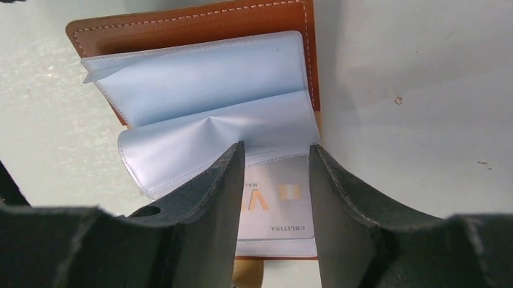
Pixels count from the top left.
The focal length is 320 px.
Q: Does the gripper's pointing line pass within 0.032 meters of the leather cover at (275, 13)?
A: No.
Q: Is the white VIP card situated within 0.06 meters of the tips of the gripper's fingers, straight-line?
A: Yes.
